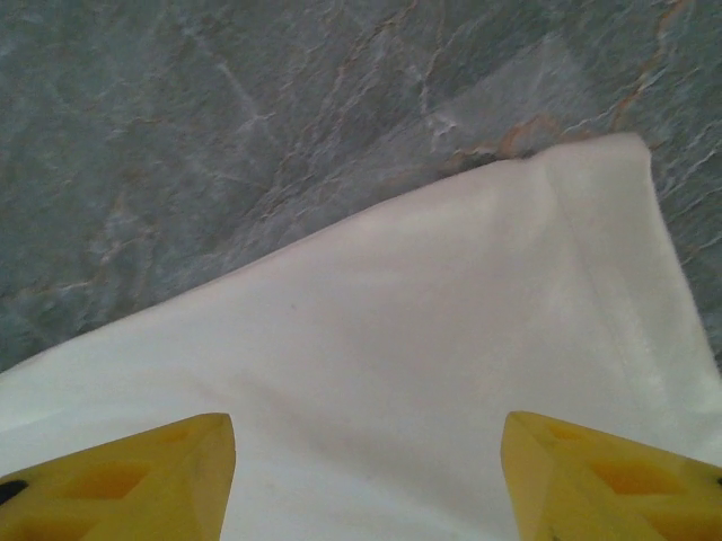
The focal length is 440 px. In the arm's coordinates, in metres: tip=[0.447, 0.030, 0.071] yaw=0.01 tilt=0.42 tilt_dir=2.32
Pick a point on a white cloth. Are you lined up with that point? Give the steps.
White cloth: at (369, 354)
Spot straight below the gripper: (412, 353)
Error right in the image: about -0.014 m
Error up in the image: about -0.002 m
Image right, in the arm's axes = (cos(yaw), sin(yaw)) = (cos(0.01), sin(0.01)) = (1.000, 0.010)
Image up, in the arm's axes = (-sin(yaw), cos(yaw)) = (-0.010, 1.000)
Move = error right * image right + error up * image up = -0.014 * (1.000, 0.010) + (-0.002) * (-0.010, 1.000) = (-0.014, -0.002) m
Goal = tip + move = (0.447, 0.030) + (-0.014, -0.002) = (0.433, 0.028) m
Distance to move = sqrt((-0.014)^2 + (-0.002)^2) = 0.014 m
Lined up (within 0.02 m)? 0.014 < 0.02, so yes
